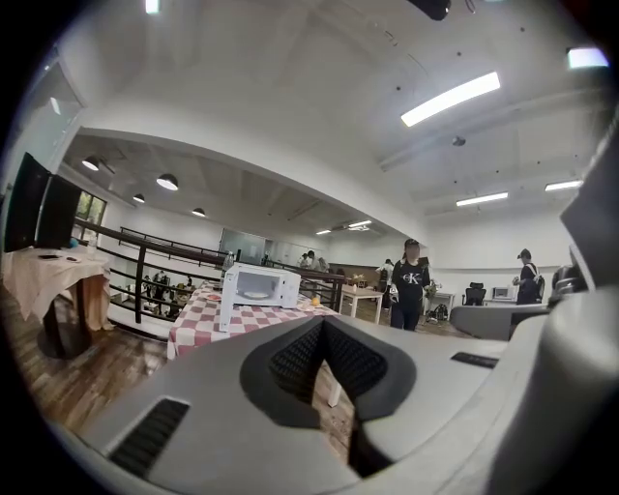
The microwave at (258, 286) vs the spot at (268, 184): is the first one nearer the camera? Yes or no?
yes

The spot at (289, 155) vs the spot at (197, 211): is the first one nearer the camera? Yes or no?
yes

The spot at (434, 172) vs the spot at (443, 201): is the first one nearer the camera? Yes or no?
yes

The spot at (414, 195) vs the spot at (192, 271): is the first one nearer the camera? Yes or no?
yes

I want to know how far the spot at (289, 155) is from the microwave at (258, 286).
5.8 feet

